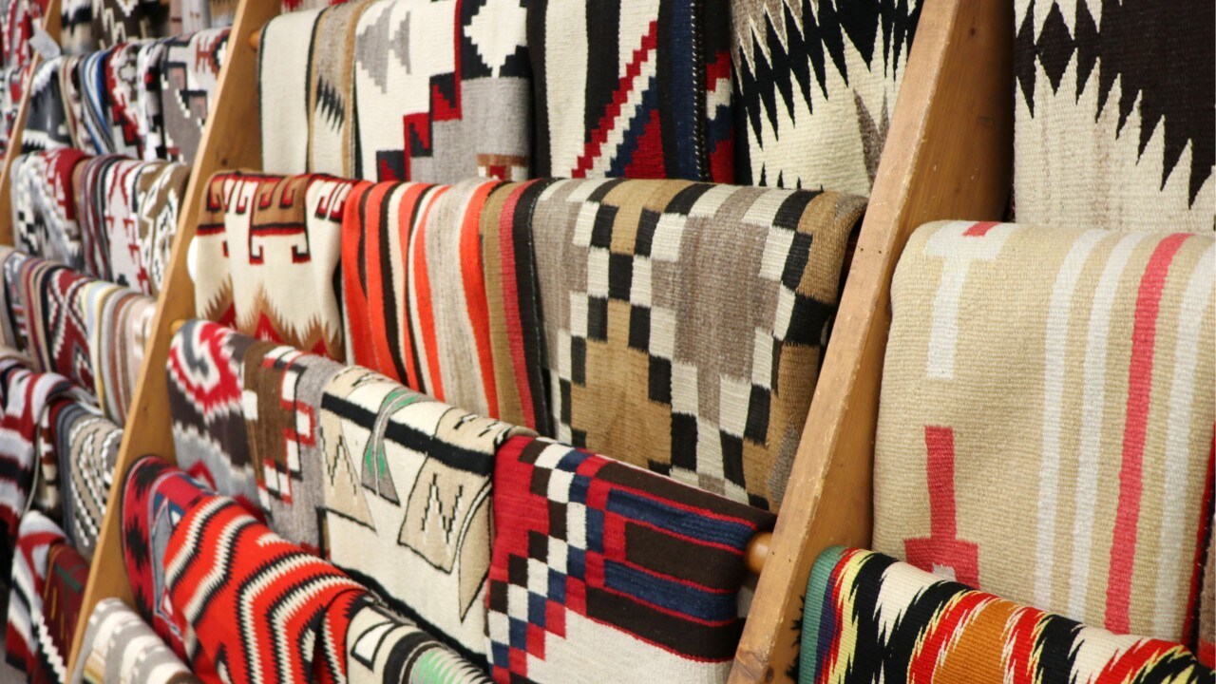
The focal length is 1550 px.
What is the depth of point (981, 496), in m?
2.890
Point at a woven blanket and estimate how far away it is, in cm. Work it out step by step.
Position in the image: (686, 323)
Edge pixels: (543, 191), (799, 428)
Size in the image = sqrt((799 - 543)**2 + (428 - 191)**2) = 349 px
Physical size ~ 75.0 cm
Depth = focal length * physical size / size in the image = 1550 * 75.0 / 349 = 333.1 cm
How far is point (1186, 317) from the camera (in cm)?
260.1
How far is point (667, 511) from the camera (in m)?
3.207
